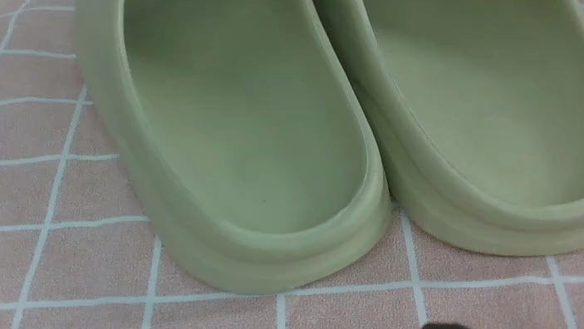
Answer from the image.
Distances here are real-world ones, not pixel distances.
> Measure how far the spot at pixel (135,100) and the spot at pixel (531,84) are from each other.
159 mm.
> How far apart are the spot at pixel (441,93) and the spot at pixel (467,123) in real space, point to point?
20 mm.
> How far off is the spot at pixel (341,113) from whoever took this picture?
291 mm.
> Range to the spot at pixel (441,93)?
314 mm.
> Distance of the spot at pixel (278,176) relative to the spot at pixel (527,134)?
97 mm.
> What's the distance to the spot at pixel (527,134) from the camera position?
296 mm.
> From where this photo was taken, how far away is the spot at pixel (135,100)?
283 mm.
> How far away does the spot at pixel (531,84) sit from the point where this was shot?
313 mm.
